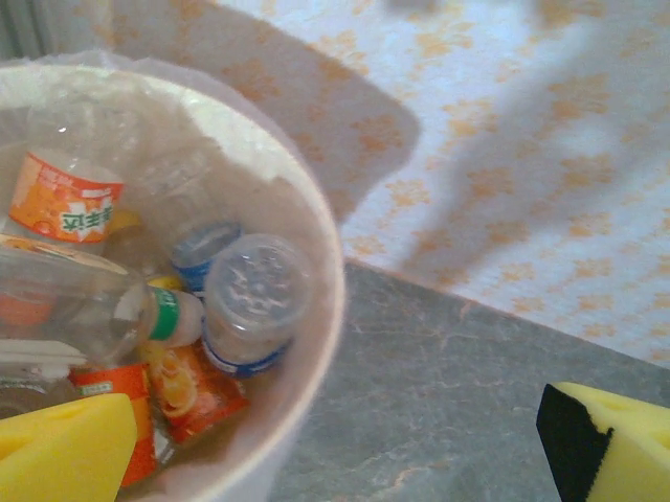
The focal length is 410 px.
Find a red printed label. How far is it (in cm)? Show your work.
Position in the image: (66, 208)
Opposite edges: (52, 238), (72, 175)
Span in the image = √((72 − 52)² + (238 − 175)²) = 66 px
Physical span ≈ 4.0 cm
Distance from the camera = focal length × physical span / span in the image = 410 × 4.0 / 66 = 24.8 cm
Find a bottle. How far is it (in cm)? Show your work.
Position in the image: (259, 279)
Opposite edges: (206, 282), (296, 325)
Span in the image = √((296 − 206)² + (325 − 282)²) = 100 px
Physical span ≈ 5.6 cm
Distance from the camera = focal length × physical span / span in the image = 410 × 5.6 / 100 = 23.0 cm
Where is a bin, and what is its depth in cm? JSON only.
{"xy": [270, 185], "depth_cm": 29.2}
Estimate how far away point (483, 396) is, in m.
0.586
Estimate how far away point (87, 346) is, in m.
0.237
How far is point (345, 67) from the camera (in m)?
0.386
